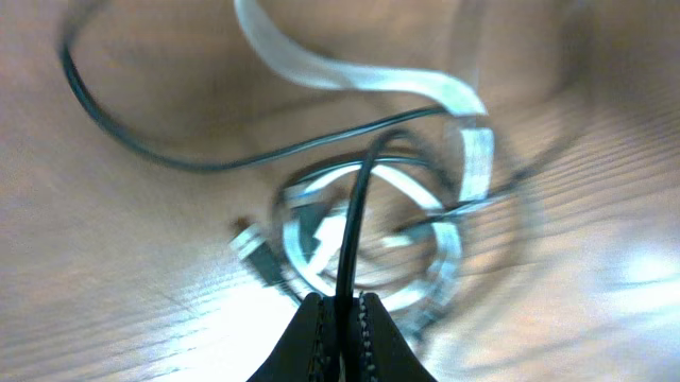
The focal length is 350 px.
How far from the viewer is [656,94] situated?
0.23m

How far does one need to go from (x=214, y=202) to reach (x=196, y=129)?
37 millimetres

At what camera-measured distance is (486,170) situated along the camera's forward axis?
20.5cm

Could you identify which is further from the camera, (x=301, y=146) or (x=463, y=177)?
(x=463, y=177)

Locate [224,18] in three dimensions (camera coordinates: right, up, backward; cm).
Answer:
(-5.9, 8.7, -17.2)

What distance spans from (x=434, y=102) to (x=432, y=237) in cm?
7.7

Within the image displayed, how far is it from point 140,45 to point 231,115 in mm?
53

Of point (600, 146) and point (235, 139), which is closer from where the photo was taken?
point (235, 139)

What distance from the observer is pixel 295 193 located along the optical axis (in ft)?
0.60

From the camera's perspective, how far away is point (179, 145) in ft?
0.56

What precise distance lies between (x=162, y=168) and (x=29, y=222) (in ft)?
0.20

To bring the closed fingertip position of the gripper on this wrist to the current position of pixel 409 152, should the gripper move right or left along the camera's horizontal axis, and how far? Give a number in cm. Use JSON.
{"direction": "right", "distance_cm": 3.9}

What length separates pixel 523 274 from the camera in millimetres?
213

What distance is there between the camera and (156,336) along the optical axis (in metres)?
0.17

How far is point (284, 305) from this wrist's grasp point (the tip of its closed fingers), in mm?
96

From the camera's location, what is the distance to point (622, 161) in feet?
0.74

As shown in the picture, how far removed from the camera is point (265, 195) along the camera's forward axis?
0.586 feet

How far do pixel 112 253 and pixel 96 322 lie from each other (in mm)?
34

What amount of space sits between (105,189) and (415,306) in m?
0.17

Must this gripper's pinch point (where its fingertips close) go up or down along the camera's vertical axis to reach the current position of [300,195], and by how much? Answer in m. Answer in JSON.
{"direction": "up", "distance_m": 0.032}

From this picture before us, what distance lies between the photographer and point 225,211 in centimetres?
17.5

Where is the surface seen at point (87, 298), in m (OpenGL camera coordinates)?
(-0.121, -0.051, -0.162)

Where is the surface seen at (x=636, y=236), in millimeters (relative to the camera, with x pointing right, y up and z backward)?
(199, -30, -231)

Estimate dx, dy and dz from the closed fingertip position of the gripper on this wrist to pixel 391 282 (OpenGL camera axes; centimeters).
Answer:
(2.8, -1.8, -9.9)

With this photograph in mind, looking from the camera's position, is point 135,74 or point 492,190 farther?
point 492,190
